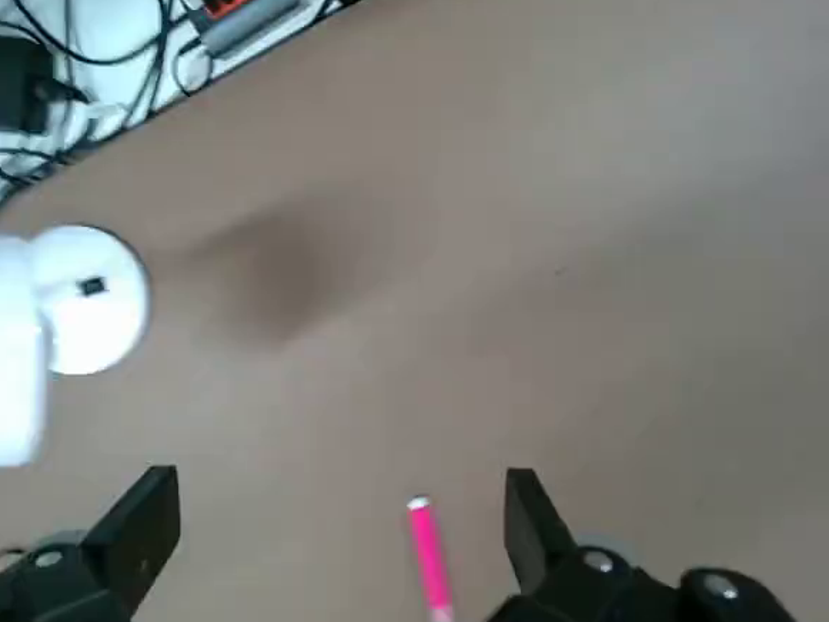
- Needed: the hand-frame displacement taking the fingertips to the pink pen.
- 5.6 centimeters right, 24.1 centimeters down, 31.2 centimeters forward
